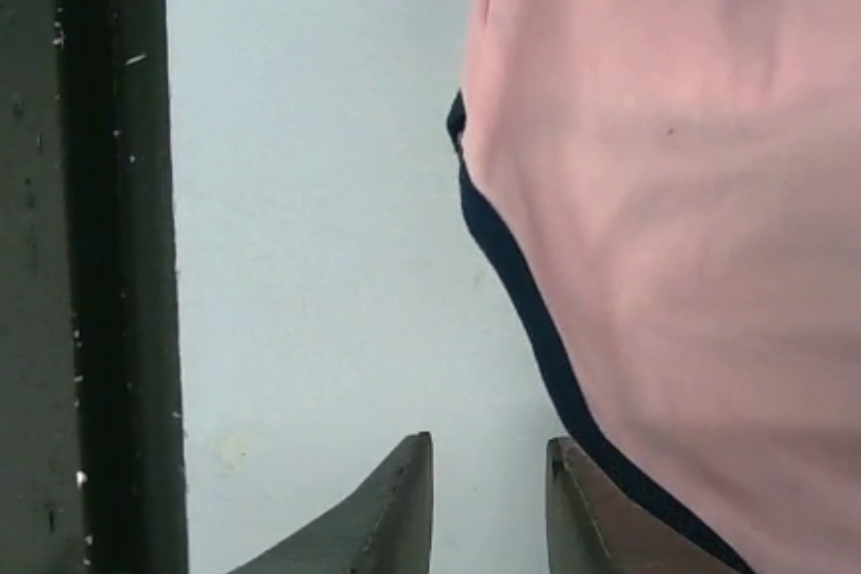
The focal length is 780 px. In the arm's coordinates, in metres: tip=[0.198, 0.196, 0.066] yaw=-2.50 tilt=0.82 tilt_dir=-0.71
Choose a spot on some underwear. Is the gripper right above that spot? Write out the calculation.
Underwear: pixel (782, 222)
Where the gripper would land: (537, 395)
Error right in the image ≈ 0.059 m
Error up in the image ≈ 0.044 m
Image right, in the arm's axes = (cos(yaw), sin(yaw)) = (cos(-2.50), sin(-2.50)) = (-0.801, -0.598)
Image up, in the arm's axes = (-sin(yaw), cos(yaw)) = (0.598, -0.801)
Move = error right × image right + error up × image up = 0.059 × (-0.801, -0.598) + 0.044 × (0.598, -0.801) = (-0.021, -0.071) m
Target = tip + move = (0.198, 0.196) + (-0.021, -0.071) = (0.177, 0.125) m
Length of the move = √((-0.021)² + (-0.071)²) = 0.074 m
Lined up (within 0.02 m)? 0.074 ≥ 0.02, so no
